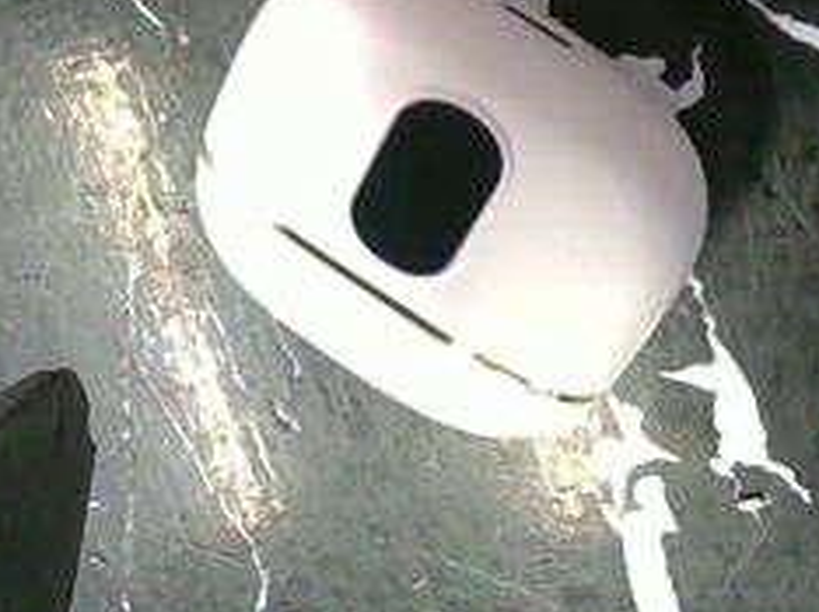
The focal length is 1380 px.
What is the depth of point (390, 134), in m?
0.14
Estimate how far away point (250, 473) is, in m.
0.19
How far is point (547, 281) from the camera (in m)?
0.14
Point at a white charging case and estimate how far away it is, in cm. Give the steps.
Position in the image: (442, 187)
Opposite edges: (237, 62), (655, 323)
Apparent size = sqrt((655 - 237)^2 + (323 - 62)^2) = 493 px
Physical size: about 5.1 cm
Depth = focal length * physical size / apparent size = 1380 * 5.1 / 493 = 14.3 cm
